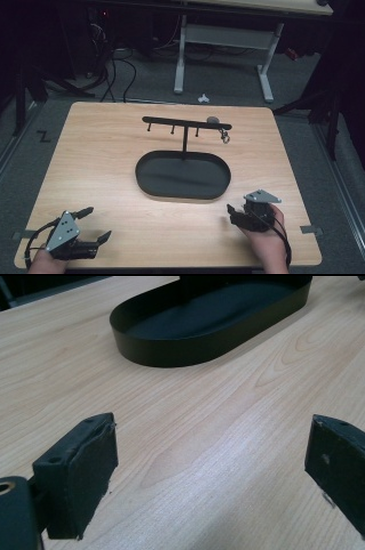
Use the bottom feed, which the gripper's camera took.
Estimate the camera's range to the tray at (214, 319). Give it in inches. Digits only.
12.6
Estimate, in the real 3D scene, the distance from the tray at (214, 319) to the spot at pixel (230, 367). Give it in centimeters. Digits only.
11.3
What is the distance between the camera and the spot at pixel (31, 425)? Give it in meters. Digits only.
0.211
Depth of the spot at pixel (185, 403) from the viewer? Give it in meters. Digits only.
0.210
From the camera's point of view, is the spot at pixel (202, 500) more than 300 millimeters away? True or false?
False.
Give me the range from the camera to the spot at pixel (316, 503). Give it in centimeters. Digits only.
13.8
